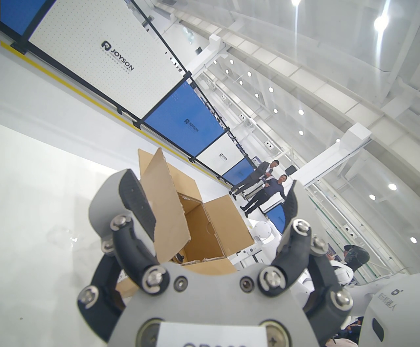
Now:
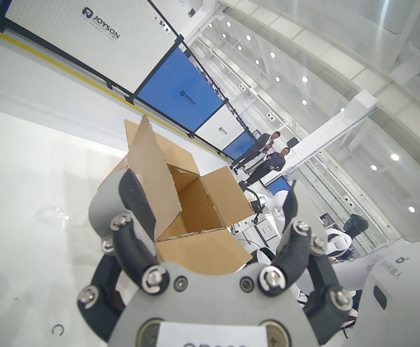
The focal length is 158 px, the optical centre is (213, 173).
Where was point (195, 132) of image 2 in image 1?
[197, 157]
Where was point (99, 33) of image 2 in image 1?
[115, 64]
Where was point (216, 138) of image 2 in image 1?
[217, 164]
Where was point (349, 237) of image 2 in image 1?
[351, 270]
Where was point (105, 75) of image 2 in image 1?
[116, 101]
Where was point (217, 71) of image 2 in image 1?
[220, 101]
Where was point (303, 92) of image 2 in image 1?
[300, 124]
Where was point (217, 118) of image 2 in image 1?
[218, 145]
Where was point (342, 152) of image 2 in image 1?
[339, 181]
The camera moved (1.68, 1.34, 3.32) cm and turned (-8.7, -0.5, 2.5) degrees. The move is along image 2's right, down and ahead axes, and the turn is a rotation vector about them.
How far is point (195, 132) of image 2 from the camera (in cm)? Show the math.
Same point in image 1: (197, 157)
Lens distortion: small
Without the rotation = (197, 157) rotated by (8.7, 0.5, -2.5) degrees = (197, 133)
Parallax in x = 197 - 195 = 2 px, too small to triangulate
Depth: about 370.6 cm
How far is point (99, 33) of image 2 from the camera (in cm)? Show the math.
Same point in image 1: (115, 64)
Lens distortion: too large to triangulate
Depth: about 160.9 cm
